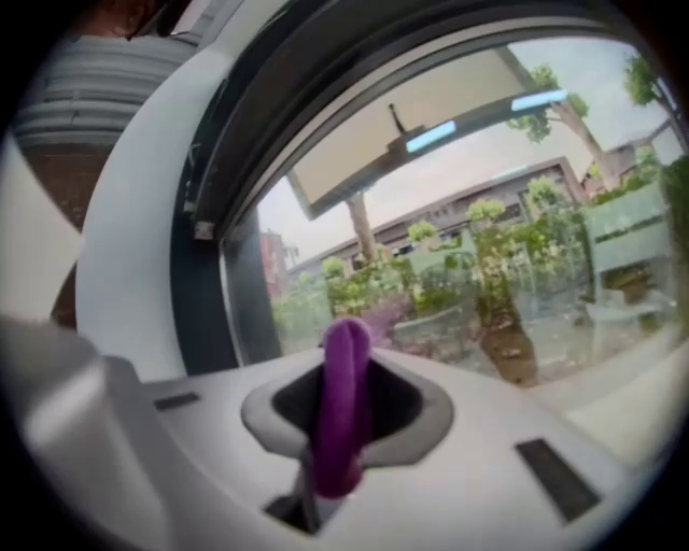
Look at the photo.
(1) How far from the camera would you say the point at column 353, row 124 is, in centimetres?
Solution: 13.4 centimetres
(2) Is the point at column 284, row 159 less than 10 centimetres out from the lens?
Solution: No
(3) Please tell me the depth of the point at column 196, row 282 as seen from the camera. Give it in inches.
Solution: 11.0 inches
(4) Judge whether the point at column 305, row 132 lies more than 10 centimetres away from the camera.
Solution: Yes
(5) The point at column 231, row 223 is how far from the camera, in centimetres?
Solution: 27.2 centimetres
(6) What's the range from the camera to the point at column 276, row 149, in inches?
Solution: 6.0 inches
